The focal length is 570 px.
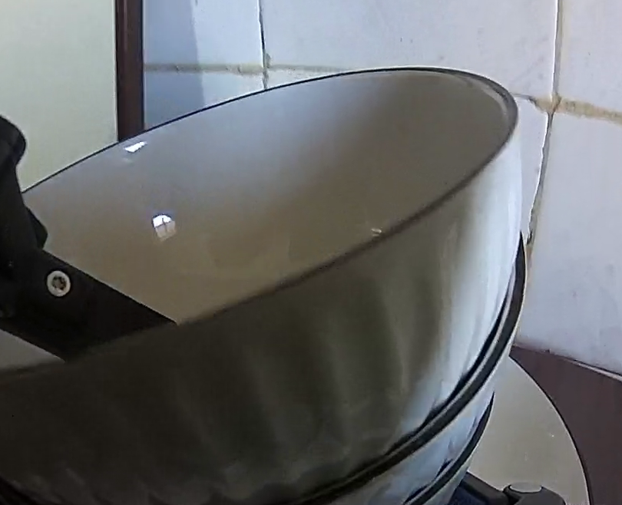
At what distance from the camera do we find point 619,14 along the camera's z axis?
0.204 metres

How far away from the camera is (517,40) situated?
0.230m

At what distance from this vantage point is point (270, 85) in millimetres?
290

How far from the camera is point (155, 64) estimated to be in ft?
1.018

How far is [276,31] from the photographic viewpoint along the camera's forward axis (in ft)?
0.904

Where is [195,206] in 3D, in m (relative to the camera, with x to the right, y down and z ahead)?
(-0.033, -0.013, 0.162)

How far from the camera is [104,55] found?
0.876 feet

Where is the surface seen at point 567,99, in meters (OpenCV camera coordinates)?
(0.115, -0.070, 0.232)

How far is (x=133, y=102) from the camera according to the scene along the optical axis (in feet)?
0.902

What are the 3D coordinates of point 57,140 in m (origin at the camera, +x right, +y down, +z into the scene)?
(-0.139, -0.066, 0.296)

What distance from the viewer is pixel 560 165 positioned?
246 mm

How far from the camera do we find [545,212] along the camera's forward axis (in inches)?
10.16
